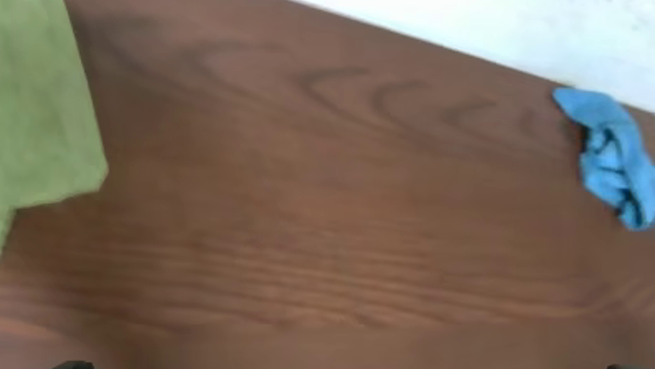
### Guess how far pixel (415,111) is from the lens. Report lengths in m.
It's 0.623 metres away.

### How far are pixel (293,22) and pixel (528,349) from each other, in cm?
Roughly 43.9 centimetres.

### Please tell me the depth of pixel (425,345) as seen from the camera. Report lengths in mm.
Around 516 millimetres.

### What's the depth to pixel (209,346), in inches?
That's 16.3 inches.

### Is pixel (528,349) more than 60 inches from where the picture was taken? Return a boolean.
False

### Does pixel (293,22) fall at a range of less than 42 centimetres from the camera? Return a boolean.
False

